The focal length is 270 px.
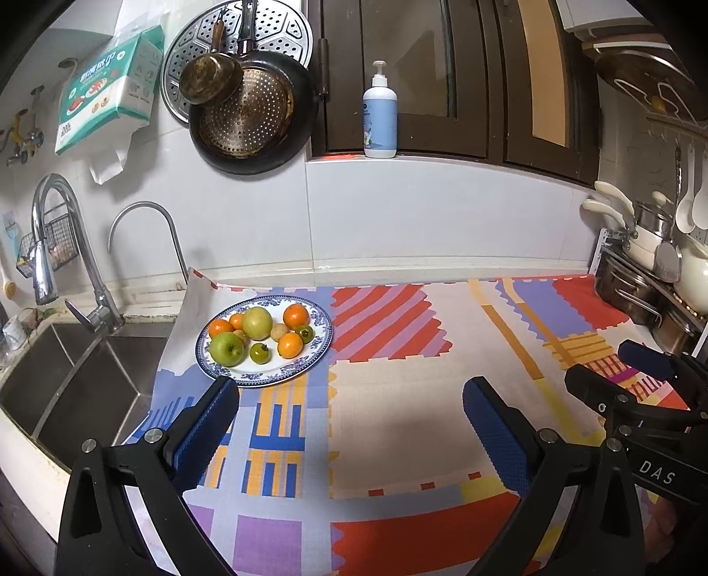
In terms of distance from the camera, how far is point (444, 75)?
1.279ft

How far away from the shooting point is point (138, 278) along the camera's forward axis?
50.9 centimetres

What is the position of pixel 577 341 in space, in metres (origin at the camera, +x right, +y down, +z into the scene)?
(0.411, 0.073, 0.363)

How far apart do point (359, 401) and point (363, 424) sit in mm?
34

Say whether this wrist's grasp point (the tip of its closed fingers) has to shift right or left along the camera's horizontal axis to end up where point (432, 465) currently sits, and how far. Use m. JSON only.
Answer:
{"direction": "right", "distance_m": 0.083}

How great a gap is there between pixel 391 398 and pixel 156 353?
42.2 centimetres

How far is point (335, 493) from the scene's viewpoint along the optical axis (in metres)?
0.212

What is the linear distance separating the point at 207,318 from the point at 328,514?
38.4 centimetres

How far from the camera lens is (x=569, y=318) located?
0.421 metres

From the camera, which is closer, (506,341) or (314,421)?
(314,421)

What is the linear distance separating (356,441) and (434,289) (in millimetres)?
346

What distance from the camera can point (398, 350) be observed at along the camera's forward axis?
0.384 metres

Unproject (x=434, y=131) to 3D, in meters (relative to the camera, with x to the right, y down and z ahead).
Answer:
(0.166, -0.337, 0.446)

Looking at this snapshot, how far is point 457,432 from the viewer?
26.1 cm

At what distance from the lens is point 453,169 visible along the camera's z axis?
1.396 ft

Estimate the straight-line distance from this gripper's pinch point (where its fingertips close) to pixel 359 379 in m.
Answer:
0.220

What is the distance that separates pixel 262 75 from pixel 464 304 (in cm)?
52.5

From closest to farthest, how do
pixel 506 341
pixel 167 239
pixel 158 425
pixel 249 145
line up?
pixel 158 425
pixel 249 145
pixel 506 341
pixel 167 239

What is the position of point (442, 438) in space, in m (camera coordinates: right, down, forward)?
(0.100, 0.149, 0.258)

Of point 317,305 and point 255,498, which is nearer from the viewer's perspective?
point 255,498

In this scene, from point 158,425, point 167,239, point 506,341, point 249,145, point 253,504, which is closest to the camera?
point 253,504

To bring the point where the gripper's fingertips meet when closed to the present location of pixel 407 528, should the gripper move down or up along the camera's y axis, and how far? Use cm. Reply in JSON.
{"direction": "down", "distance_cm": 16.7}

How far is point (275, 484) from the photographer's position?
21.7 centimetres

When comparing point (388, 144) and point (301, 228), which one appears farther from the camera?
point (301, 228)

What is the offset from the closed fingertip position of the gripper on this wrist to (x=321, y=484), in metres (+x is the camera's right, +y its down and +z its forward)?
(-0.028, 0.142, 0.089)

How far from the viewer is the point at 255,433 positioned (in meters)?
0.268

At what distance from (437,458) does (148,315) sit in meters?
0.608
